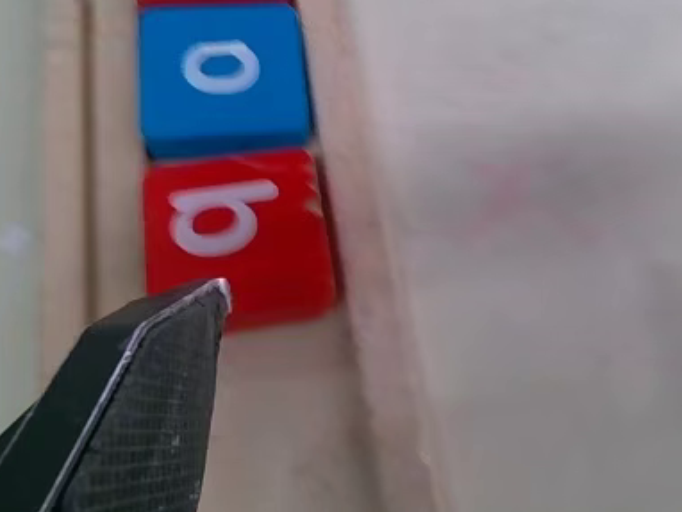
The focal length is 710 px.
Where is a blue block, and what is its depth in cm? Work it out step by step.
Position in the image: (224, 90)
Edges: (139, 85), (303, 75)
Apparent size = √((303 - 139)² + (85 - 75)²) = 164 px
Real size ≈ 3.1 cm
Distance from the camera = focal length · real size / apparent size = 710 · 3.1 / 164 = 13.4 cm
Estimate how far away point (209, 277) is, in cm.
11.7
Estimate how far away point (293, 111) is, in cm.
13.3
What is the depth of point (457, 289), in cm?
12.4
